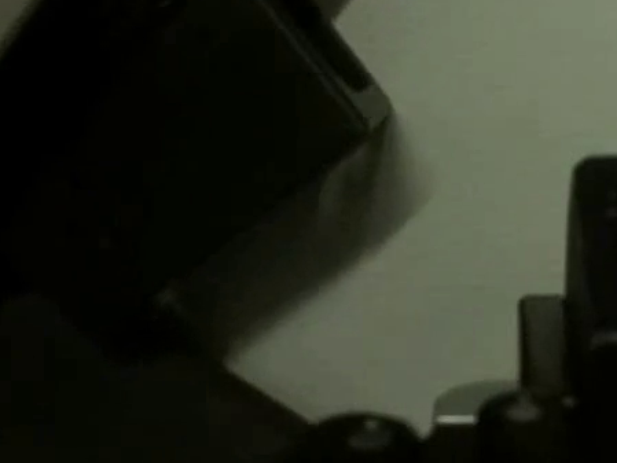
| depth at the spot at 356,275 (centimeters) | 28.4 |
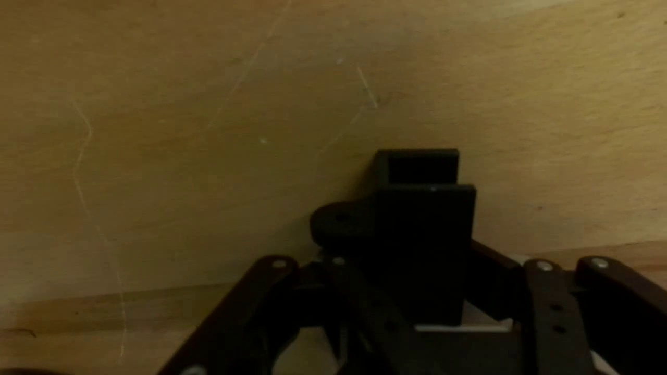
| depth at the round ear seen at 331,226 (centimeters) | 14.2 |
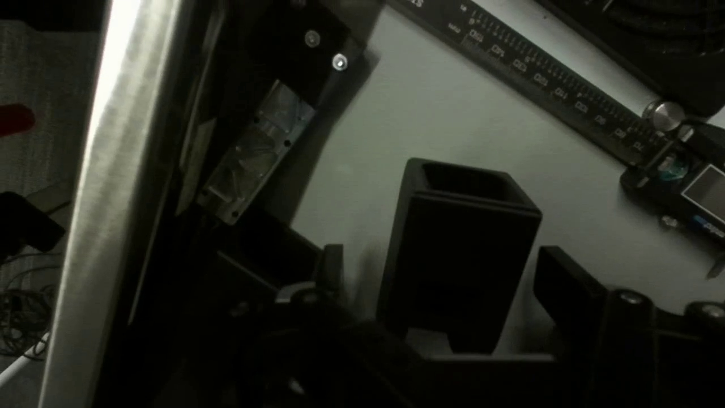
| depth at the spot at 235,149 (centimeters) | 17.5 |
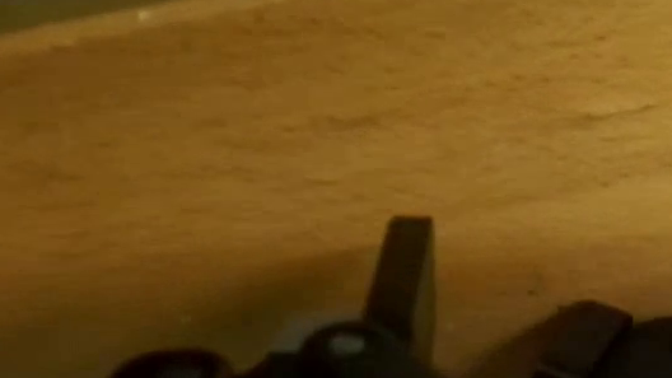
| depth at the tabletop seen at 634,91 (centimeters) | 17.7 |
